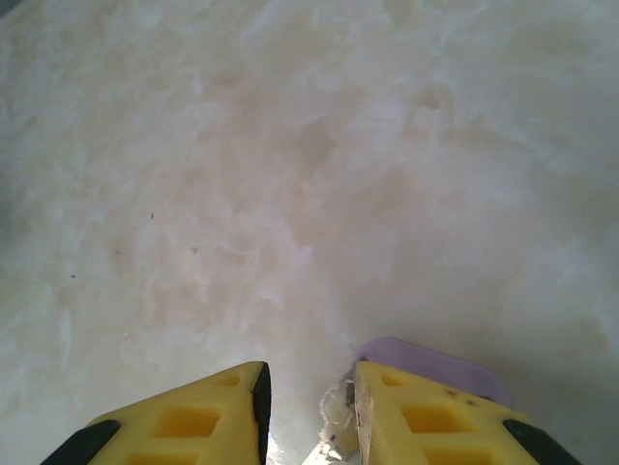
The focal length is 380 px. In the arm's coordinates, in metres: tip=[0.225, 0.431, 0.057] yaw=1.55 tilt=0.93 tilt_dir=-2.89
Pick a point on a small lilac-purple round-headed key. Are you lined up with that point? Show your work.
Small lilac-purple round-headed key: pixel (462, 375)
Spot straight below the gripper: (356, 389)
Gap right in the image ~ 0.036 m
Gap up in the image ~ 0.003 m
Image right, in the arm's axes = (cos(yaw), sin(yaw)) = (cos(1.55), sin(1.55)) = (0.021, 1.000)
Image up, in the arm's axes = (-sin(yaw), cos(yaw)) = (-1.000, 0.021)
Move = gap right * image right + gap up * image up = 0.036 * (0.021, 1.000) + 0.003 * (-1.000, 0.021) = (-0.002, 0.036) m
Goal = tip + move = (0.225, 0.431) + (-0.002, 0.036) = (0.223, 0.467) m
Length of the move = sqrt((-0.002)**2 + 0.036**2) = 0.036 m
Lined up (within 0.02 m)? 0.036 >= 0.02, so no
